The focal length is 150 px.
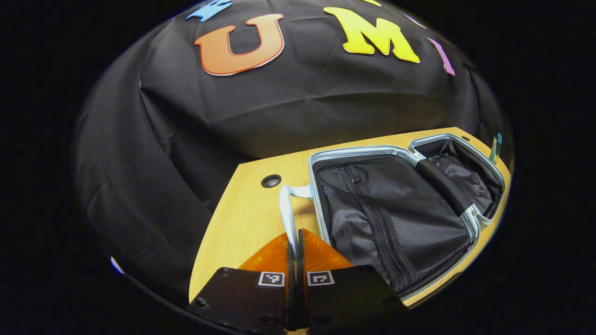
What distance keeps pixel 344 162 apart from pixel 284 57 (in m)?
0.355

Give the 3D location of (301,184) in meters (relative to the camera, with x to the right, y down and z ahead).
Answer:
(0.011, 0.040, 0.330)

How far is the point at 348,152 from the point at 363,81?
27.5cm

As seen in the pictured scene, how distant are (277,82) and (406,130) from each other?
49.1cm

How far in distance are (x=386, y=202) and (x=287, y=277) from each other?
19.5 cm

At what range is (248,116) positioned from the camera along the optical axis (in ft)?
1.255

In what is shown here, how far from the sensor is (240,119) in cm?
38.5

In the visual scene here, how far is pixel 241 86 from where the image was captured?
1.089 ft

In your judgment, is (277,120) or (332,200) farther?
(277,120)

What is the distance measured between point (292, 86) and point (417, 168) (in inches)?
14.89

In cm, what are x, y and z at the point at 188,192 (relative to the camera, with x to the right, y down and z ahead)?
(-36.9, 9.1, 39.9)

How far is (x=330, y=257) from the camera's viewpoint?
0.087 meters

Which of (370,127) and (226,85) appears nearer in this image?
(226,85)

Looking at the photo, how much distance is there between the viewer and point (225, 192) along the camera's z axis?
0.360 m

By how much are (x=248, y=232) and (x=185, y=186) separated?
0.331m

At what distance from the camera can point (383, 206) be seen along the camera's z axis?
0.618ft

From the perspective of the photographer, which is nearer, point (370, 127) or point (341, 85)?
point (341, 85)

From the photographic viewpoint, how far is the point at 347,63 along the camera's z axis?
11.80 inches

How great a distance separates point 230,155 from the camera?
457 millimetres

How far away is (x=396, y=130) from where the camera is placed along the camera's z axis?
431 mm

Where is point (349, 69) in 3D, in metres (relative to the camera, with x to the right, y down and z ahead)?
(0.152, -0.326, 0.312)
